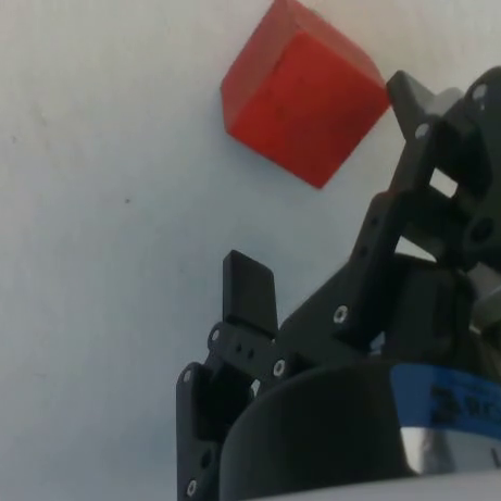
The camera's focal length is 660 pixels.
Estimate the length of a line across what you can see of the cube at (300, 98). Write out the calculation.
Physical size ≈ 6.3 cm
Opposite edges: (263, 156), (343, 34)
Size in the image = √((343 − 263)² + (156 − 34)²) = 146 px
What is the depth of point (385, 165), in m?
0.33
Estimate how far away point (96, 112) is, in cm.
30.5
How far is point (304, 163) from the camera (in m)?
0.27
